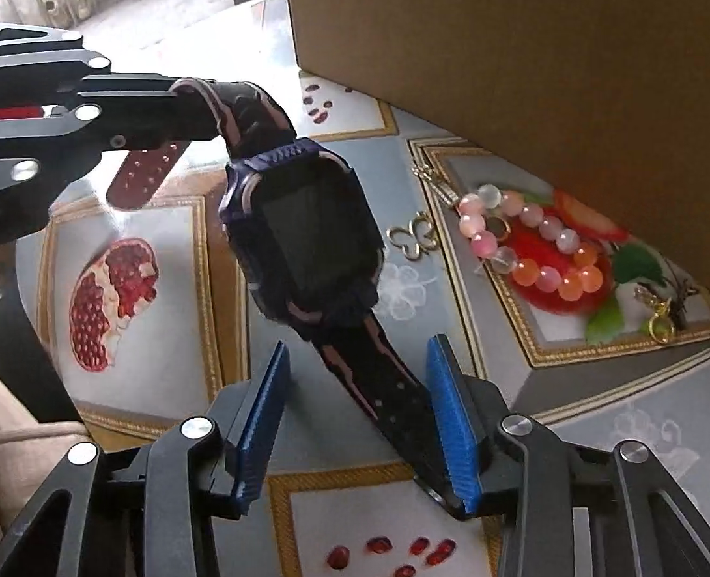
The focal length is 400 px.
Depth reading at pixel (x=643, y=95), in centimetres? -> 11.8
Which one is closer to the lens, pixel (x=226, y=443) or pixel (x=273, y=464), in this image? -> pixel (x=226, y=443)
Estimate the true distance between pixel (x=387, y=94) and pixel (x=226, y=443). Report lengths in centimetres. -> 21.3
Camera-to-pixel (x=387, y=94) range, in centimetres? -> 22.1
Work out how far pixel (x=474, y=461) is from the camera's viewpoint. Report lengths in centimetres. -> 7.6
What distance separates pixel (x=366, y=95) from the camera, in centimetres? -> 23.4
Could you tell me how far apart pixel (x=273, y=464) and pixel (x=643, y=95) really are, in centimetres? -> 21.3
